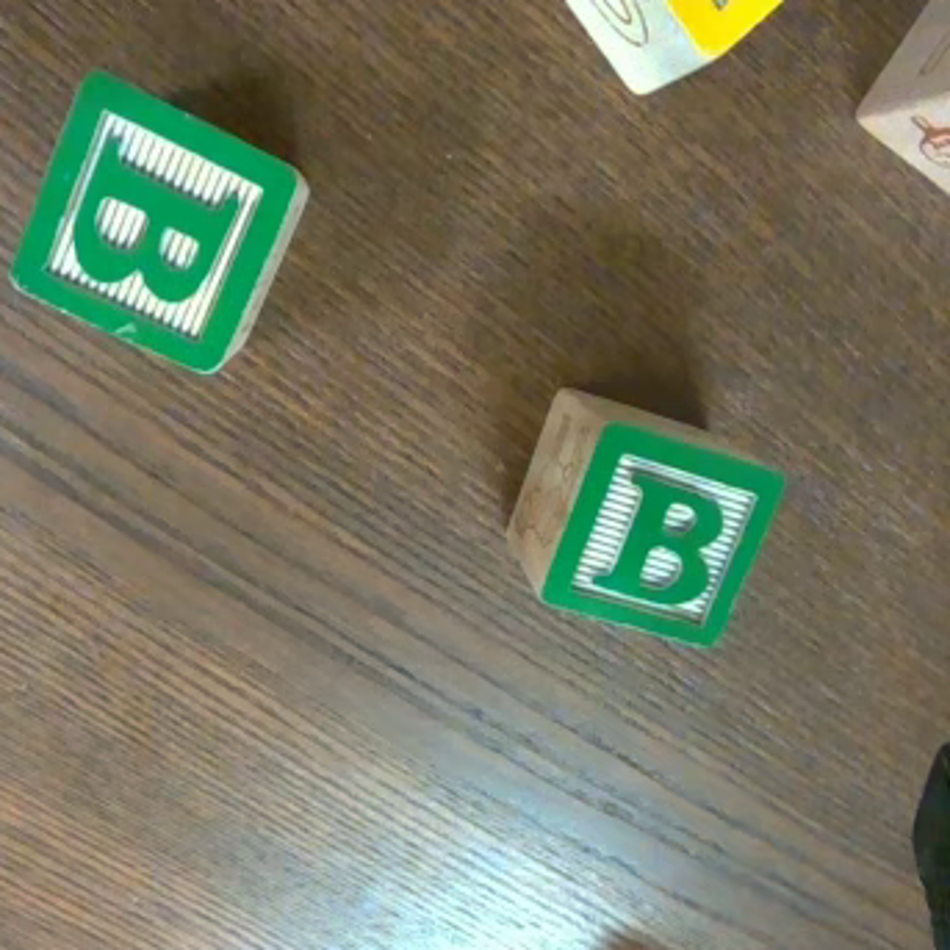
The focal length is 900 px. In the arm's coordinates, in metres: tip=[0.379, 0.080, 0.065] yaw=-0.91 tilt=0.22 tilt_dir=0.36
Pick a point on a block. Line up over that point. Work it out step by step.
Block: pixel (170, 206)
Going straight down, the gripper lands at: (391, 585)
Gap right in the picture ≈ -0.030 m
Gap up in the picture ≈ 0.064 m
Picture right, in the arm's axes = (cos(yaw), sin(yaw)) = (cos(-0.91), sin(-0.91)) = (0.614, -0.790)
Picture up, in the arm's axes = (-sin(yaw), cos(yaw)) = (0.790, 0.614)
Move = gap right × picture right + gap up × picture up = -0.030 × (0.614, -0.790) + 0.064 × (0.790, 0.614) = (0.032, 0.063) m
New position = tip + move = (0.379, 0.080) + (0.032, 0.063) = (0.411, 0.143) m
Length of the move = √(0.032² + 0.063²) = 0.071 m
Lined up before the move (within 0.02 m)? 0.071 ≥ 0.02, so no
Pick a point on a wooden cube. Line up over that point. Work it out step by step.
Wooden cube: pixel (660, 40)
Going straight down, the gripper lands at: (391, 585)
Gap right in the picture ≈ 0.037 m
Gap up in the picture ≈ 0.088 m
Picture right, in the arm's axes = (cos(yaw), sin(yaw)) = (cos(-0.91), sin(-0.91)) = (0.614, -0.790)
Picture up, in the arm's axes = (-sin(yaw), cos(yaw)) = (0.790, 0.614)
Move = gap right × picture right + gap up × picture up = 0.037 × (0.614, -0.790) + 0.088 × (0.790, 0.614) = (0.092, 0.025) m
New position = tip + move = (0.379, 0.080) + (0.092, 0.025) = (0.471, 0.105) m
Length of the move = √(0.092² + 0.025²) = 0.095 m
Lined up before the move (within 0.02 m)? 0.095 ≥ 0.02, so no
